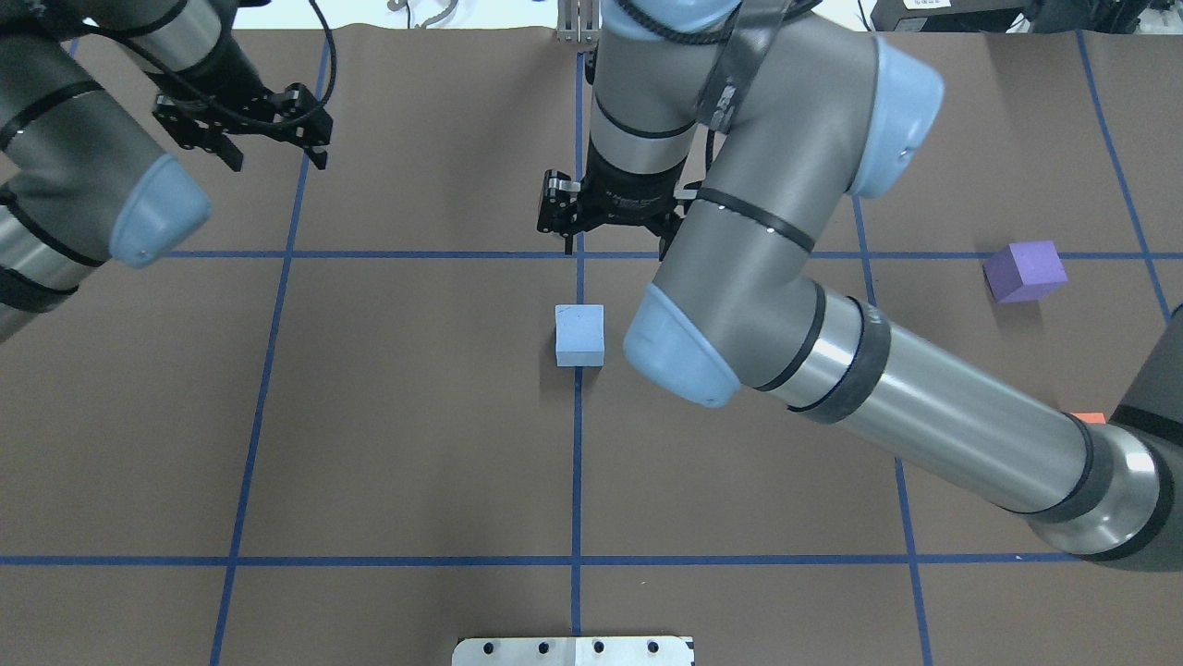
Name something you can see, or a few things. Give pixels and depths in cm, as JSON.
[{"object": "purple foam block", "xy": [1021, 270], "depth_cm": 83.5}]
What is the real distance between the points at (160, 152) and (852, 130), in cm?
45.6
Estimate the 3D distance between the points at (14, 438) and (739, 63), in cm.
94.8
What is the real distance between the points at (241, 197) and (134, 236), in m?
0.54
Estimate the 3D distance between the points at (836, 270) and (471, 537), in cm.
59.8
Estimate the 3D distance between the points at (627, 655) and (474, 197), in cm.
62.8
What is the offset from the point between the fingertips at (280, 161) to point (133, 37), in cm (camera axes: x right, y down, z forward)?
-0.5, -3.5, -21.0
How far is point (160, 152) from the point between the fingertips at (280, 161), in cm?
23.5
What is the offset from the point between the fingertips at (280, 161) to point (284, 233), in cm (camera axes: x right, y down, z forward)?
-10.1, 4.2, 21.9
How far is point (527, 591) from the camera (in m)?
0.74
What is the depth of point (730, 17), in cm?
33.9
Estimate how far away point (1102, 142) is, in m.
0.98
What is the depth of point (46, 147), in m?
0.41
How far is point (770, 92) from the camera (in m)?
0.34
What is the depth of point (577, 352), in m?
0.80
